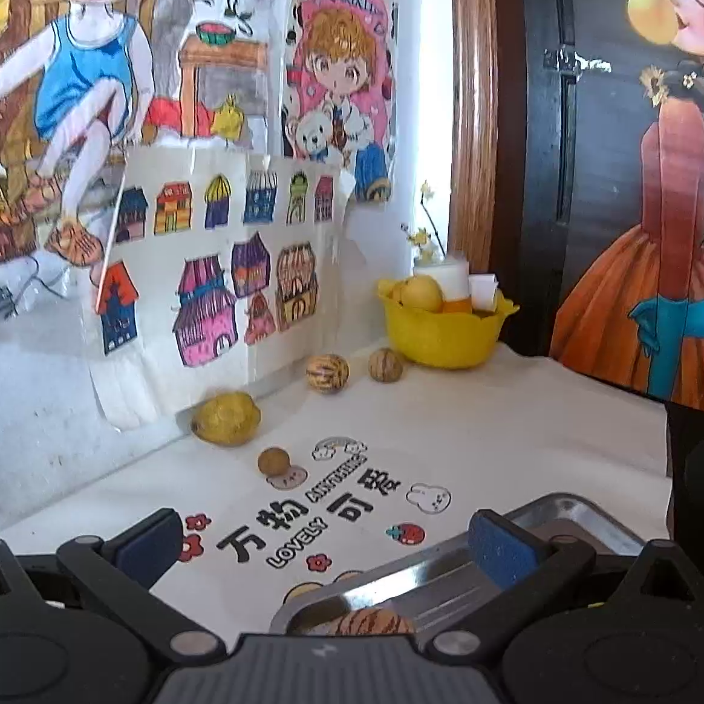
Q1. Check whether the width of the striped fruit at pixel (326, 371) is under 10cm. Return a boolean.
A1. true

Q2. So how far away from us is the striped fruit at pixel (326, 371) in this picture (centimeters)? No need to be exact.
A2. 55

Q3. Which one is deeper in the image, the metal tray at pixel (433, 586) or the yellow bowl at pixel (450, 341)?
A3. yellow bowl

